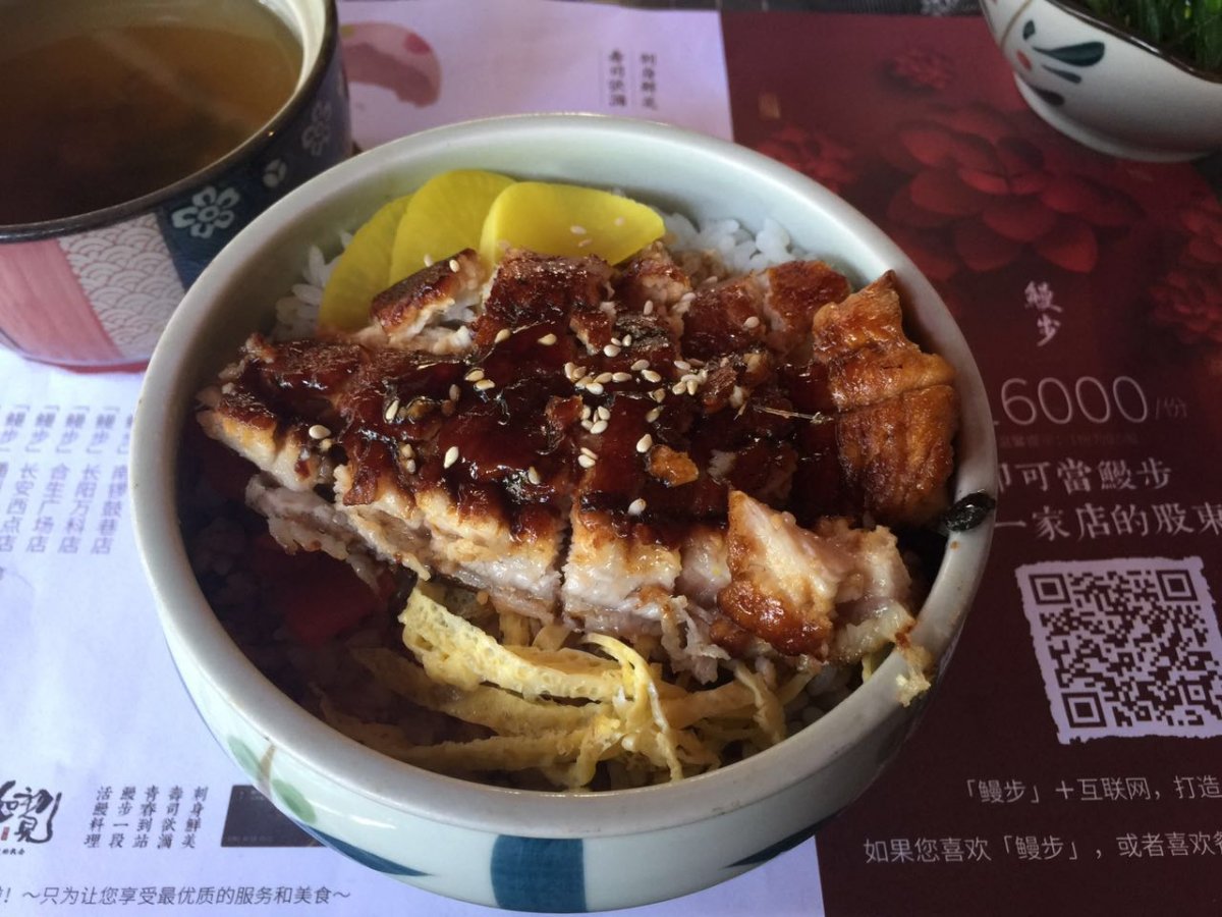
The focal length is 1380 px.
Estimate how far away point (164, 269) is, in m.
0.283
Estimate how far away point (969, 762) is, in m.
0.271
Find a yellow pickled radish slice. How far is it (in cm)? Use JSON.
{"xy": [567, 222], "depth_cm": 29.4}
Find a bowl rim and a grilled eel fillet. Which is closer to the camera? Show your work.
Bowl rim: pixel (460, 793), depth ≈ 21.0 cm
Grilled eel fillet: pixel (613, 446), depth ≈ 24.5 cm
Compare the depths: 21.0 < 24.5
Closer to the camera: bowl rim
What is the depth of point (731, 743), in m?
0.246
